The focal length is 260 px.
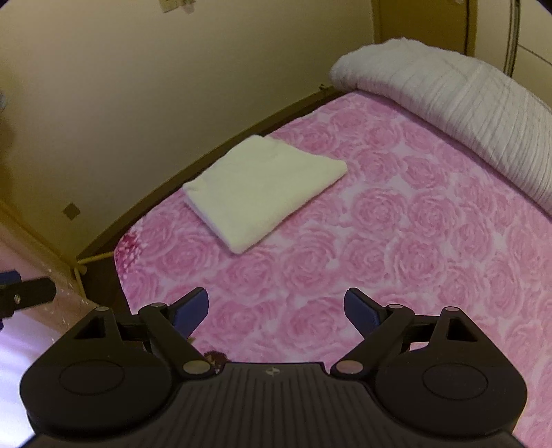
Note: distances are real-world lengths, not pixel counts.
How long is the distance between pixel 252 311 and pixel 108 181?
4.252ft

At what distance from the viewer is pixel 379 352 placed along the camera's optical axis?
0.065 metres

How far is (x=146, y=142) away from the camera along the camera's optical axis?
1.267 m

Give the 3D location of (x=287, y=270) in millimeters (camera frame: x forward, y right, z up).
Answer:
(507, 22, -67)

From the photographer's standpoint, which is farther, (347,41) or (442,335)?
(347,41)

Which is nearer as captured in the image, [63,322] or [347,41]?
[63,322]

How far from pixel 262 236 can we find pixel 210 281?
5.60 inches

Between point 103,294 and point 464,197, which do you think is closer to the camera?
point 464,197

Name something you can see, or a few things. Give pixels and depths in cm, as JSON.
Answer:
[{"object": "bed cover", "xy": [396, 241], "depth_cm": 50.6}]

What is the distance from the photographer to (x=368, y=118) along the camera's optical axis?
0.721 metres

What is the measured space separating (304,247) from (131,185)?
1305mm

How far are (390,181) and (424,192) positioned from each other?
0.093 meters

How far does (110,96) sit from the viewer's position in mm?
959

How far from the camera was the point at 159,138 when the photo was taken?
4.284 feet

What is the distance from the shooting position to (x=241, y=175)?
57.9cm

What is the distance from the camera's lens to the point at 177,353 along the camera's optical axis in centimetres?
6.3

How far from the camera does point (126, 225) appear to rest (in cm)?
148.3

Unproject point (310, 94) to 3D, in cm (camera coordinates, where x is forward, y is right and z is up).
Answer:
(180.0, 26.9, 112.1)
